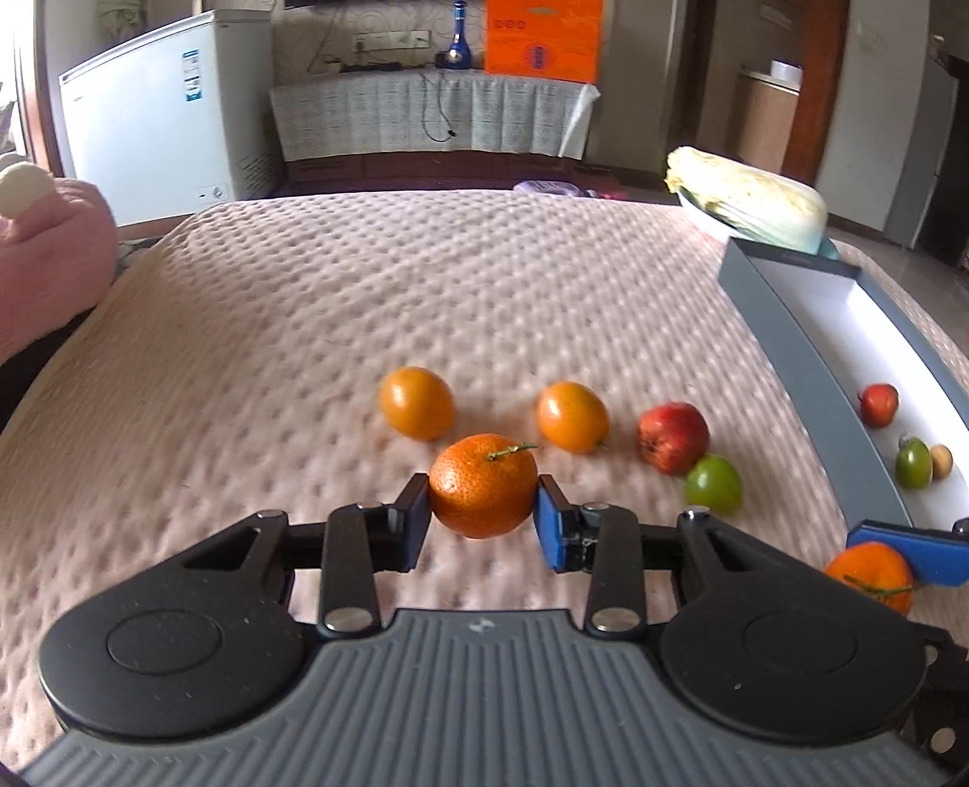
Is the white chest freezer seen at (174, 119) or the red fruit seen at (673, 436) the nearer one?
red fruit
